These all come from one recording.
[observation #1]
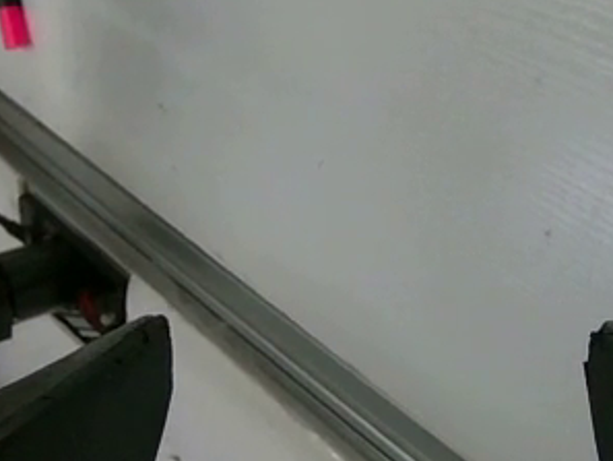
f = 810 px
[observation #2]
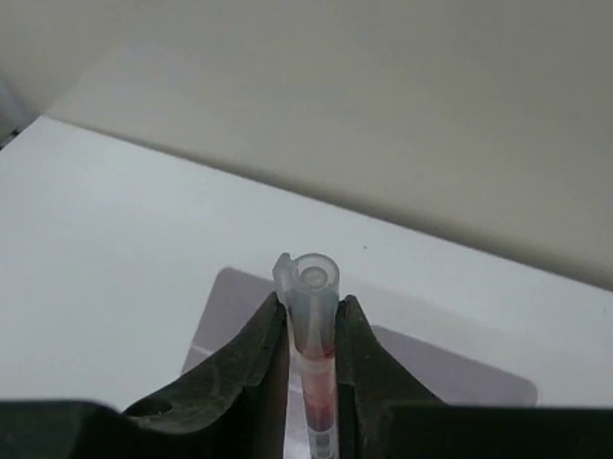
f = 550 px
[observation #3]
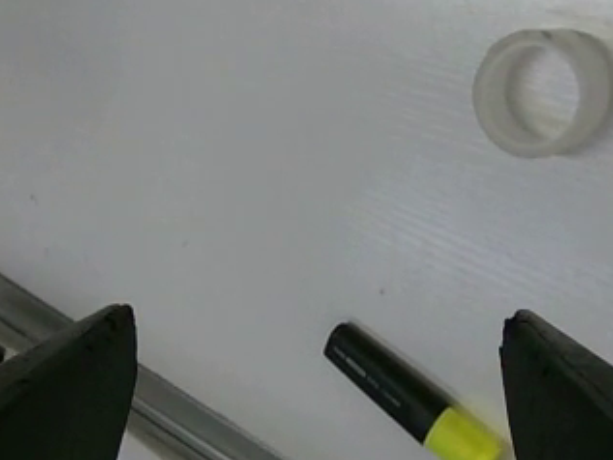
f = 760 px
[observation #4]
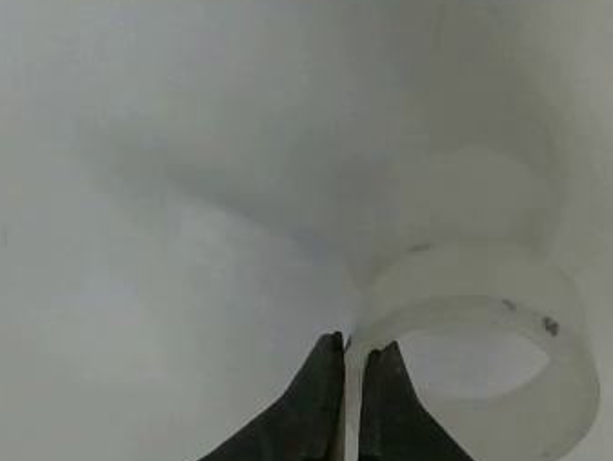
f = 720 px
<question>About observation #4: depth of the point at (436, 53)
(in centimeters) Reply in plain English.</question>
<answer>Maybe 14.1 cm.</answer>
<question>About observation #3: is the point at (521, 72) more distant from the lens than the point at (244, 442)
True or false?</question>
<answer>False.</answer>
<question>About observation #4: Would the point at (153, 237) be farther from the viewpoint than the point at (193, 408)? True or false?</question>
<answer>False.</answer>
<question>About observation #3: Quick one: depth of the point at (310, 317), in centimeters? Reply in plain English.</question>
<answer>42.6 cm.</answer>
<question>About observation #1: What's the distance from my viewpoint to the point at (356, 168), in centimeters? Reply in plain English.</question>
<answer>Approximately 41.3 cm.</answer>
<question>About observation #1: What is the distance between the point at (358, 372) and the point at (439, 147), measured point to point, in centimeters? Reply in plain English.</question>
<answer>About 15.7 cm apart.</answer>
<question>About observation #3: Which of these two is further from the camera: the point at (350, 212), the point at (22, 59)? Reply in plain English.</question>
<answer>The point at (22, 59), it's more distant.</answer>
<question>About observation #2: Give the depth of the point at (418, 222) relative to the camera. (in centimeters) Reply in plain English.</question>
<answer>It's about 49.8 cm away.</answer>
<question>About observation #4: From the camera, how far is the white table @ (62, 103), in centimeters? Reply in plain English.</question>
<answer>Around 13.7 cm.</answer>
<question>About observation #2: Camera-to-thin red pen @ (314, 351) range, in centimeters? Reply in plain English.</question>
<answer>About 14.7 cm from the camera.</answer>
